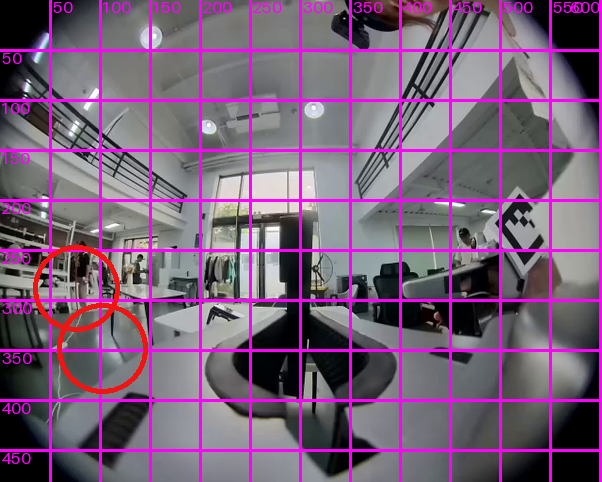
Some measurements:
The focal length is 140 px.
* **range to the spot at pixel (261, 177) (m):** 4.80
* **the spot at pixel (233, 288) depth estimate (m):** 4.00
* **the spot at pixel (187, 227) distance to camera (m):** 4.09
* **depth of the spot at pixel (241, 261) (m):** 4.20
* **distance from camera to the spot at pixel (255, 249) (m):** 4.27
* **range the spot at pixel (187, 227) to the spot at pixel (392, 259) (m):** 6.67
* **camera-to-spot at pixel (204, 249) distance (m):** 3.93
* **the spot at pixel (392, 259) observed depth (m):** 3.80
